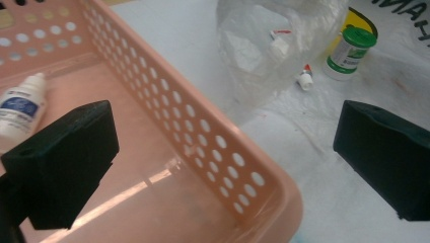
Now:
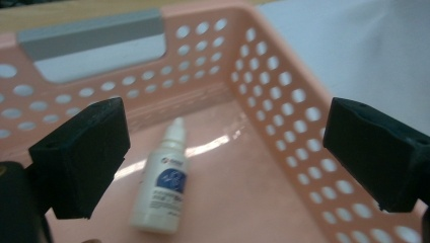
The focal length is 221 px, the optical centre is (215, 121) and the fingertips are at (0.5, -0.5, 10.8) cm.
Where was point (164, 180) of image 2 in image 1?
[8, 103]
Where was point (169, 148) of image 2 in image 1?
[23, 87]
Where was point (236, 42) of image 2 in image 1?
[84, 14]
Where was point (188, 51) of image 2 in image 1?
[36, 19]
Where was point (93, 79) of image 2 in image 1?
out of view
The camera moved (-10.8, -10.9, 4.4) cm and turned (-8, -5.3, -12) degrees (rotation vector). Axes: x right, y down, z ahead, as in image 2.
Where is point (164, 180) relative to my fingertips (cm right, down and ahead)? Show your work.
In image 1: (8, 103)
Lens distortion: small
Corrected for the turn = (8, 103) rotated by (8, 5.3, 12) degrees = (48, 35)
Shift in y = 35 - 180 = -145 px
Pixels from centre = 35 - 121 = -86 px
Depth = (focal length × move down - pixels from centre × move ahead) / shift = (221 × (-10.9) - (-86) × 4.4) / (-145) = (-2408.9 - (-378.4)) / (-145) = -2030.5 / (-145) = 14.0 cm
Right of the camera = (x - centre x) × depth / focal length = (164 - 215) × 14.0 / 221 = -3.2 cm
Down from the camera = (y - centre y) × depth / focal length = (180 - 121) × 14.0 / 221 = 3.7 cm
Offset = (right, down, depth) - fingertips = (-3.2, 3.7, 14.0) - (0.5, -0.5, 10.8) = (-3.7, 4.2, 3.2) cm
Would the fingertips close on that exact spot? no
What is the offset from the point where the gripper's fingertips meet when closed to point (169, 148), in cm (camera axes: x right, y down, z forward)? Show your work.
In image 1: (23, 87)
Lens distortion: small
Corrected for the turn = (23, 87) rotated by (8, 5.3, 12) degrees = (63, 22)
Shift in y = 22 - 148 = -126 px
Pixels from centre = 22 - 121 = -99 px
Depth = (focal length × move down - pixels from centre × move ahead) / shift = (221 × (-10.9) - (-99) × 4.4) / (-126) = (-2408.9 - (-435.6)) / (-126) = -1973.3 / (-126) = 15.7 cm
Right of the camera = (x - centre x) × depth / focal length = (169 - 215) × 15.7 / 221 = -3.3 cm
Down from the camera = (y - centre y) × depth / focal length = (148 - 121) × 15.7 / 221 = 1.9 cm
Offset = (right, down, depth) - fingertips = (-3.3, 1.9, 15.7) - (0.5, -0.5, 10.8) = (-3.8, 2.4, 4.9) cm
Would the fingertips close on that exact spot? no
